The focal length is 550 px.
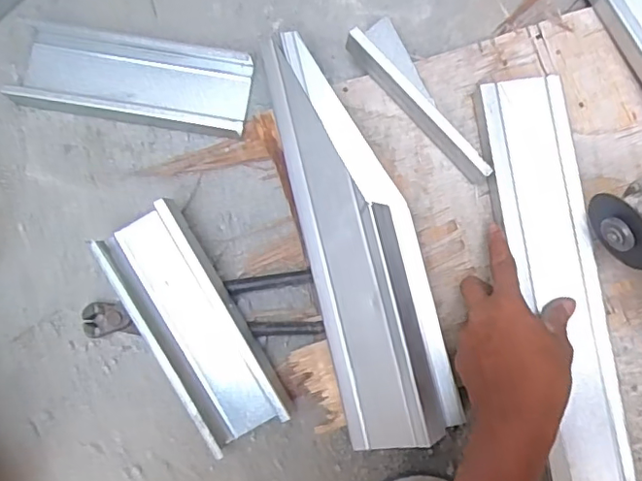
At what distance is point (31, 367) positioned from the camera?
1.705 feet

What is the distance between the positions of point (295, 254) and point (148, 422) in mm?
206

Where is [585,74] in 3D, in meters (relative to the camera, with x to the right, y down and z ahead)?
(0.258, -0.163, 0.523)

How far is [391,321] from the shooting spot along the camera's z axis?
1.448ft

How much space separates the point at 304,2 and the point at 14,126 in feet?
1.01

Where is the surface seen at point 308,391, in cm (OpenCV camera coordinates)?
(-1.1, 13.8, 50.4)

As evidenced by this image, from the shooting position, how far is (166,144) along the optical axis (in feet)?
1.77

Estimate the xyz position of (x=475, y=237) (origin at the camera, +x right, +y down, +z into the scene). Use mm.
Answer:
(145, -3, 509)

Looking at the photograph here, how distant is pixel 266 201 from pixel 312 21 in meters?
0.19

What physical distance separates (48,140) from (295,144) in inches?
9.63

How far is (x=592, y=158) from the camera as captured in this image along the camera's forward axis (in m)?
0.52

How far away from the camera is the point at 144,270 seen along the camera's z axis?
0.51m

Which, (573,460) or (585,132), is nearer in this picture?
(573,460)

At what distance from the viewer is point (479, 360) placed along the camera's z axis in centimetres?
41.2

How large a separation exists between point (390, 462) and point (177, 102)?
1.298ft

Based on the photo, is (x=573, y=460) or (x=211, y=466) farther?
(x=211, y=466)

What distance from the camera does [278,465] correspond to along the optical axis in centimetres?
50.4

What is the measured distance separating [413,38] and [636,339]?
14.36 inches

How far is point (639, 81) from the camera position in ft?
1.68

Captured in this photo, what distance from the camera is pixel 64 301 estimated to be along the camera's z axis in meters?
0.53

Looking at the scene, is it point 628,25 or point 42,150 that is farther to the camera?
point 42,150
